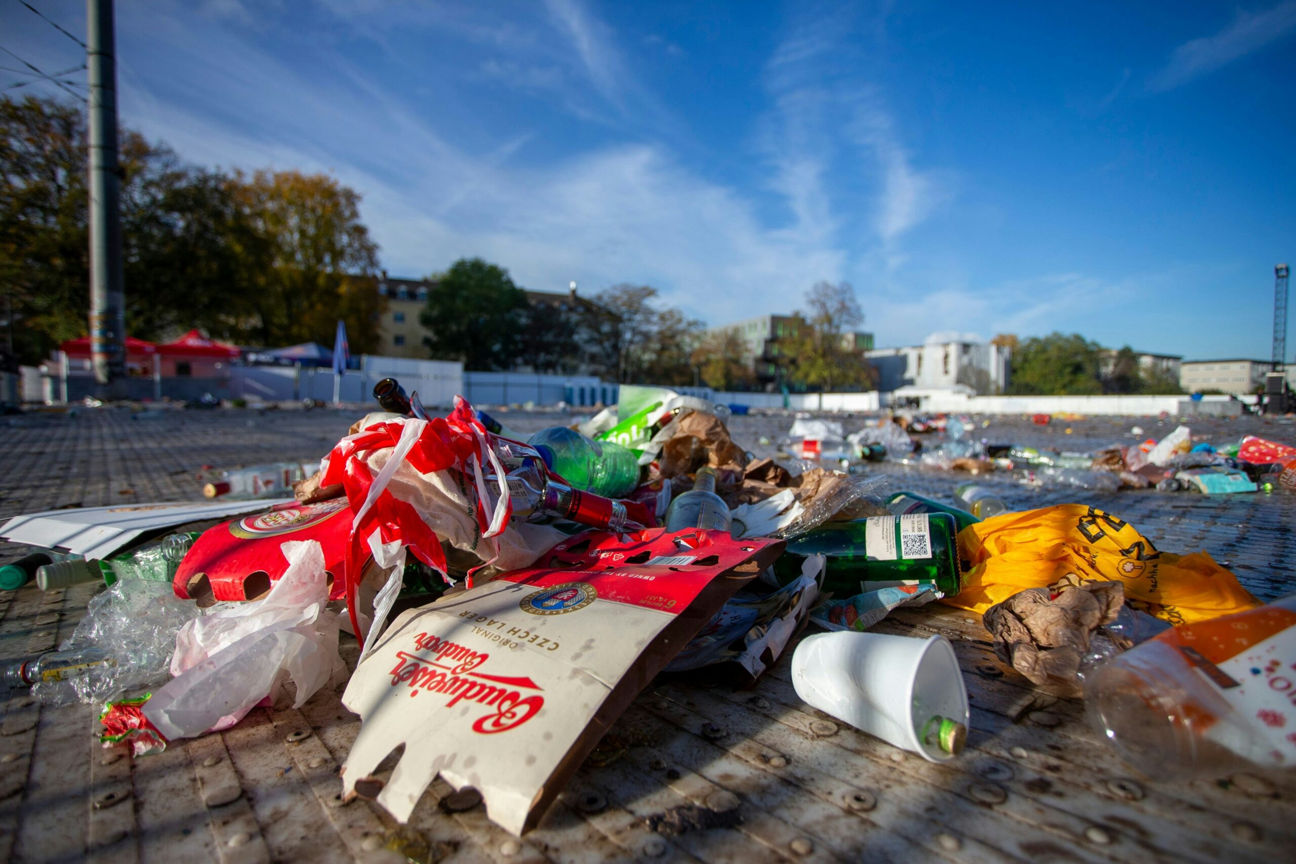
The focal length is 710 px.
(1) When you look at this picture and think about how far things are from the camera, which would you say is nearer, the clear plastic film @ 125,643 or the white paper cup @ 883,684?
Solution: the white paper cup
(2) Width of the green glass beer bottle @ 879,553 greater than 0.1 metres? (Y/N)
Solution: N
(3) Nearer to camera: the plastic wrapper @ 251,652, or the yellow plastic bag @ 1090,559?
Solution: the plastic wrapper
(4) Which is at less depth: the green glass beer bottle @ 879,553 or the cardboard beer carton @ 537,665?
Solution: the cardboard beer carton
